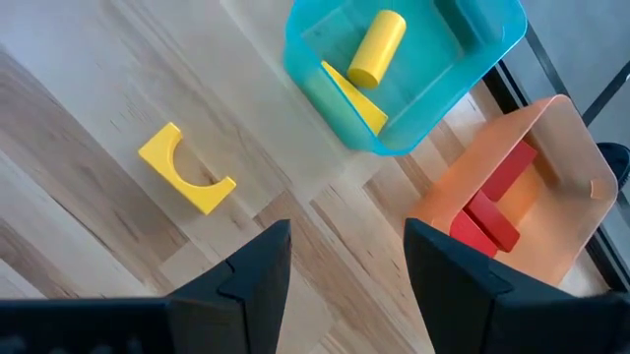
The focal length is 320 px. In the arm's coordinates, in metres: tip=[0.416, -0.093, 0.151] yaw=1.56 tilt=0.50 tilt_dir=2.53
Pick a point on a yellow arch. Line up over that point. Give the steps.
Yellow arch: pixel (158, 152)
Going straight down, the gripper lands at: (276, 209)
Error right in the image ≈ -0.082 m
Error up in the image ≈ 0.039 m
Image right, in the arm's axes = (cos(yaw), sin(yaw)) = (cos(1.56), sin(1.56)) = (0.011, 1.000)
Image up, in the arm's axes = (-sin(yaw), cos(yaw)) = (-1.000, 0.011)
Move = error right × image right + error up × image up = -0.082 × (0.011, 1.000) + 0.039 × (-1.000, 0.011) = (-0.040, -0.082) m
Target = tip + move = (0.416, -0.093) + (-0.040, -0.082) = (0.376, -0.175) m
Distance to move = √((-0.040)² + (-0.082)²) = 0.091 m
Lined up already (within 0.02 m)? 0.091 ≥ 0.02, so no
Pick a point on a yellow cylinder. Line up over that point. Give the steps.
Yellow cylinder: pixel (376, 47)
Going straight down, the gripper lands at: (276, 209)
Error right in the image ≈ 0.077 m
Error up in the image ≈ 0.134 m
Image right, in the arm's axes = (cos(yaw), sin(yaw)) = (cos(1.56), sin(1.56)) = (0.011, 1.000)
Image up, in the arm's axes = (-sin(yaw), cos(yaw)) = (-1.000, 0.011)
Move = error right × image right + error up × image up = 0.077 × (0.011, 1.000) + 0.134 × (-1.000, 0.011) = (-0.133, 0.078) m
Target = tip + move = (0.416, -0.093) + (-0.133, 0.078) = (0.283, -0.015) m
Distance to move = √((-0.133)² + 0.078²) = 0.154 m
Lined up already (within 0.02 m)? 0.154 ≥ 0.02, so no
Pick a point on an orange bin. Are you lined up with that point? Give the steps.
Orange bin: pixel (522, 198)
Going straight down, the gripper lands at: (276, 209)
Error right in the image ≈ 0.278 m
Error up in the image ≈ 0.010 m
Image right, in the arm's axes = (cos(yaw), sin(yaw)) = (cos(1.56), sin(1.56)) = (0.011, 1.000)
Image up, in the arm's axes = (-sin(yaw), cos(yaw)) = (-1.000, 0.011)
Move = error right × image right + error up × image up = 0.278 × (0.011, 1.000) + 0.010 × (-1.000, 0.011) = (-0.007, 0.278) m
Target = tip + move = (0.416, -0.093) + (-0.007, 0.278) = (0.409, 0.185) m
Distance to move = √((-0.007)² + 0.278²) = 0.278 m
Lined up (within 0.02 m)? 0.278 ≥ 0.02, so no
